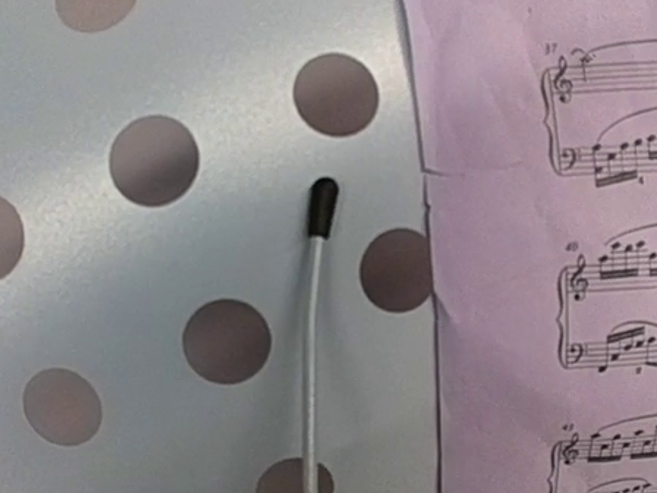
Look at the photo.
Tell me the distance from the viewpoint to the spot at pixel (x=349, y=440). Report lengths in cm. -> 11.4cm
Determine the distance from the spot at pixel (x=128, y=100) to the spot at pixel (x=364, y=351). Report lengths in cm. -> 7.8cm
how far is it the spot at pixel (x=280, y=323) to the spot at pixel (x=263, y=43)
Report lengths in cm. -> 6.3cm
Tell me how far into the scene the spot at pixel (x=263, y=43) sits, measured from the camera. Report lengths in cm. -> 10.5cm
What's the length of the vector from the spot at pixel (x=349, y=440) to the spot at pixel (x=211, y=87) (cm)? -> 8.8cm
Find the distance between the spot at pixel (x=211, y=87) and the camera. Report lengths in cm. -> 10.3cm
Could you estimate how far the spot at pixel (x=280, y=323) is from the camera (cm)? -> 10.8cm
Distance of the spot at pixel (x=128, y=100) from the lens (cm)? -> 9.8cm
